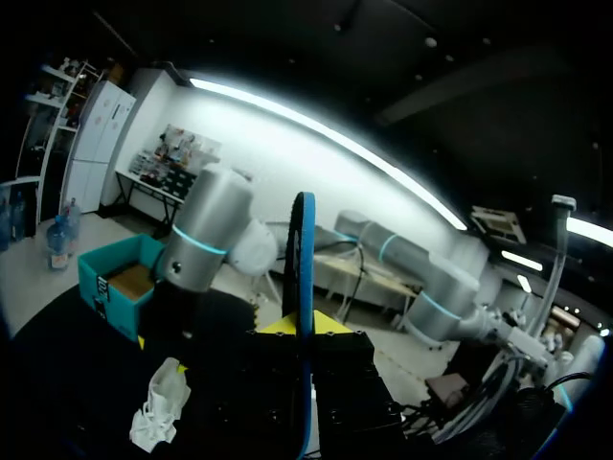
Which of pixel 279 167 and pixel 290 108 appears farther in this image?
pixel 279 167

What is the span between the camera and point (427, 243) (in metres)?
3.815

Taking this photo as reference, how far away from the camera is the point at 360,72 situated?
1946 mm

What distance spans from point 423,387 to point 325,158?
12.061 ft

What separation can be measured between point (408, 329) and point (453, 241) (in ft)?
16.221

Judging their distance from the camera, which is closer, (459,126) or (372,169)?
(459,126)

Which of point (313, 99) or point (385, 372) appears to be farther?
point (313, 99)

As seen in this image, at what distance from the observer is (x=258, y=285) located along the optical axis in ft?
9.467

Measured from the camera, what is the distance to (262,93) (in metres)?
2.294

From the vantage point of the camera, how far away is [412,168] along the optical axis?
10.247 ft

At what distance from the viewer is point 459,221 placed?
334.9cm

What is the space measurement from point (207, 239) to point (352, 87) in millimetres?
3119

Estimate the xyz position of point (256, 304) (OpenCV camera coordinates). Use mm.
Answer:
(-635, 856, 2355)

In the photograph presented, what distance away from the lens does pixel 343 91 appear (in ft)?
8.423

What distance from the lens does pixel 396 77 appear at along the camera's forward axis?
1.739m

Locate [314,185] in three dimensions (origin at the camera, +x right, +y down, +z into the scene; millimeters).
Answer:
(115, -791, 3155)

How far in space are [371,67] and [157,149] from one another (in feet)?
11.475
